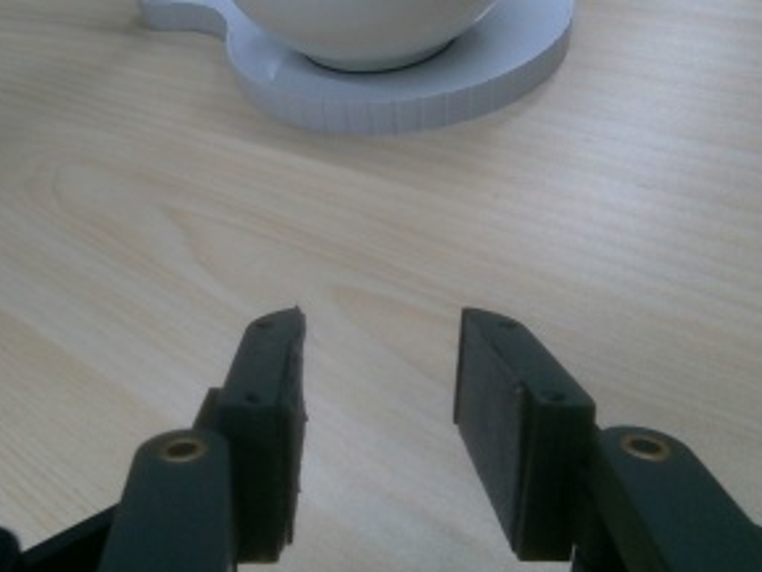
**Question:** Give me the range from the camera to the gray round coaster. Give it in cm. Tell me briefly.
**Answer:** In this image, the depth of the gray round coaster is roughly 23.7 cm.

